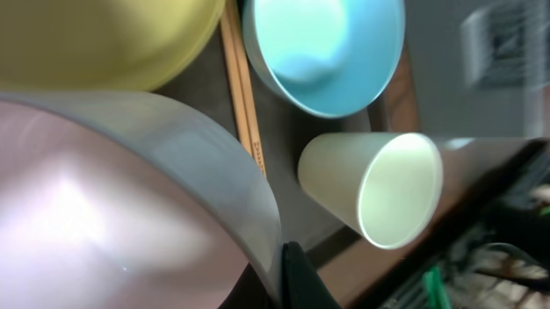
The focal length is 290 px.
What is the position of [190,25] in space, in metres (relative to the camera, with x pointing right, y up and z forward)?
(-0.051, 0.079, 0.173)

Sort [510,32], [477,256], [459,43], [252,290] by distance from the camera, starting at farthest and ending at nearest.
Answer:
[477,256]
[459,43]
[510,32]
[252,290]

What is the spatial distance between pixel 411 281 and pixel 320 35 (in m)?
0.286

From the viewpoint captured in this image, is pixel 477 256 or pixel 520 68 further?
pixel 477 256

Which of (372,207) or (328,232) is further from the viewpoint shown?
(328,232)

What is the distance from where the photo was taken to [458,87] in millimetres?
256

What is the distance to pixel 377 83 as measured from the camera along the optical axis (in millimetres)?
205

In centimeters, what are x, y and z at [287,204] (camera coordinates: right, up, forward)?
(1.1, -4.3, 24.3)

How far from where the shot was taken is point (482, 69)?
0.237 meters

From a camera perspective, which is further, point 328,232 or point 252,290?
point 328,232

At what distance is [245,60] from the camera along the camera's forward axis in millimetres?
201

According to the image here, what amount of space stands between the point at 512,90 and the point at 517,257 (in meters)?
0.257

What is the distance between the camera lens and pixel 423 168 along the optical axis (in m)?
0.201

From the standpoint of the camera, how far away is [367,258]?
1.000ft

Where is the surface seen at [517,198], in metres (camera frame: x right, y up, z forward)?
(0.337, -0.062, 0.390)

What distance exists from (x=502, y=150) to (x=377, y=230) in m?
0.346

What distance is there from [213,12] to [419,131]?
9.74 inches

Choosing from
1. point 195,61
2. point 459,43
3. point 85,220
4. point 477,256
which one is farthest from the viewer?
point 477,256

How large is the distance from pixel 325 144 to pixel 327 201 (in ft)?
0.140

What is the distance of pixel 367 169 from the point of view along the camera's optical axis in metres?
0.161

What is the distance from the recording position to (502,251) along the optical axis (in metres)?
0.375

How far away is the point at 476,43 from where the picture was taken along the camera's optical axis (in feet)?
0.761

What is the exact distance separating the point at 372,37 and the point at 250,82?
10.1 cm
